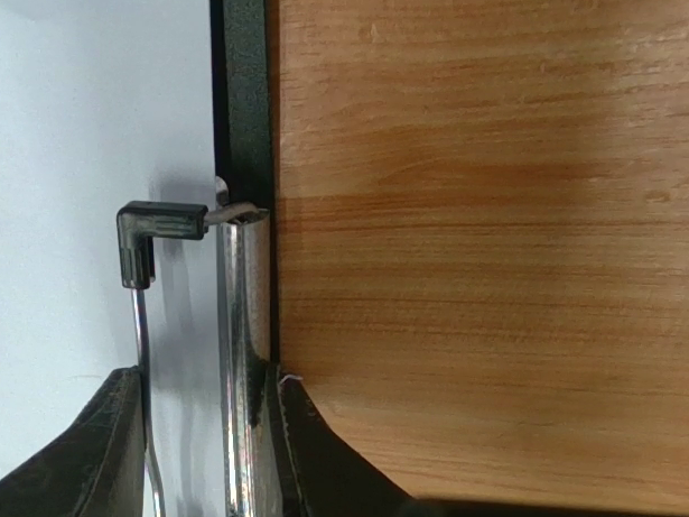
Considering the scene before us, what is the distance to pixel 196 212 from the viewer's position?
129 mm

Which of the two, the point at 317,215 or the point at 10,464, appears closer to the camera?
the point at 317,215

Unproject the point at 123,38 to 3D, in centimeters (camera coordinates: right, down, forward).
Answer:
(-3.9, -3.9, 12.6)

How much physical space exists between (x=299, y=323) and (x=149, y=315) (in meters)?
0.031

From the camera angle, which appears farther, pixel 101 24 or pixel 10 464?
pixel 10 464

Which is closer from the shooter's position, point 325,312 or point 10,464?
point 325,312

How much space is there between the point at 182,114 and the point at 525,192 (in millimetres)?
60

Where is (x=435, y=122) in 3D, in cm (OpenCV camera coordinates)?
(1.4, -2.2, 12.4)

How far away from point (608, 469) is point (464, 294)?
0.044 metres

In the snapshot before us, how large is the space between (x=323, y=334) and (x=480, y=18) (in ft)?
0.208

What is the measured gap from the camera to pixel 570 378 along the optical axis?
13.8cm

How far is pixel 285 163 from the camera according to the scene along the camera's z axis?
0.132 m

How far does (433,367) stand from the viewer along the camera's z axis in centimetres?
14.3

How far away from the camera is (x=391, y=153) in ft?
0.418

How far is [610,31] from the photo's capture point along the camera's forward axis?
11.4cm

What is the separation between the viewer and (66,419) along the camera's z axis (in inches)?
6.72

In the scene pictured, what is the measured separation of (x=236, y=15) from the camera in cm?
12.1

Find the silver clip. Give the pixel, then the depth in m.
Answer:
(240, 325), 0.136 m
